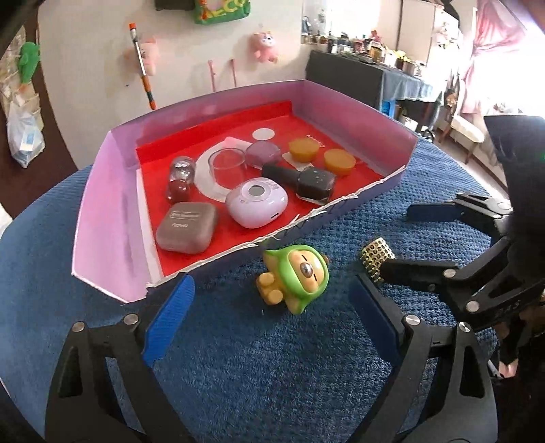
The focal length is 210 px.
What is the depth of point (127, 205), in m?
0.202
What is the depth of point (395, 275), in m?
0.110
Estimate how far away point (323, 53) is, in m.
1.118
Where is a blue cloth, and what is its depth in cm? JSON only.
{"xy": [247, 369], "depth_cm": 11.0}
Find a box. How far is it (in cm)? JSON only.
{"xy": [114, 257], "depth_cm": 13.3}
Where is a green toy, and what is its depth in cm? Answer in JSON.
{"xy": [296, 279], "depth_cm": 12.1}
